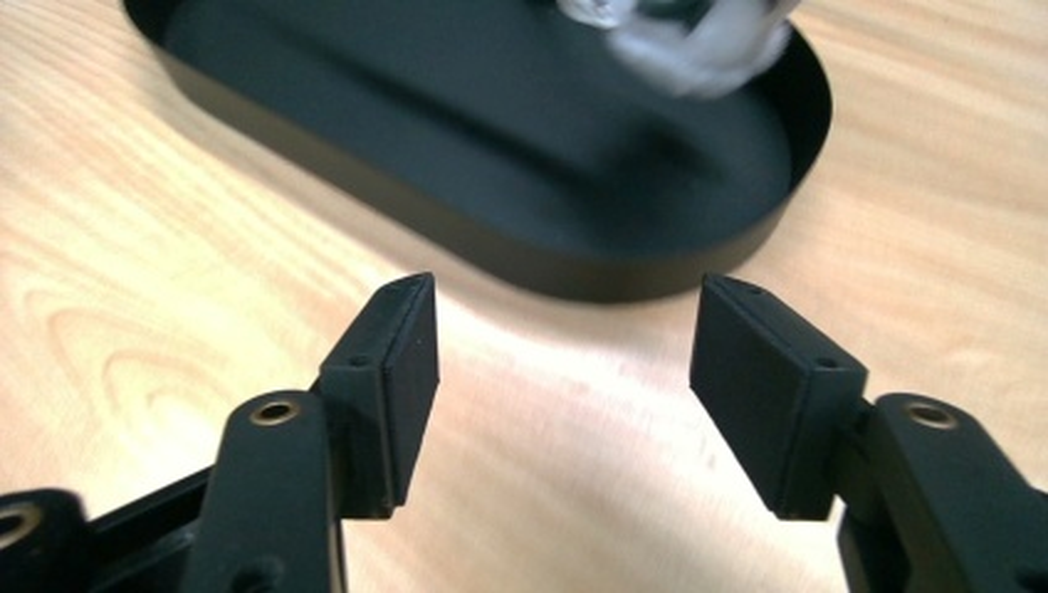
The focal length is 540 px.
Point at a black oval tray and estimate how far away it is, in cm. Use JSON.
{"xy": [606, 189], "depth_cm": 19.9}
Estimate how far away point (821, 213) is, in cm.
19.5
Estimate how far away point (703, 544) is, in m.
0.142
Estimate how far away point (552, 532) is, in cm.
14.4
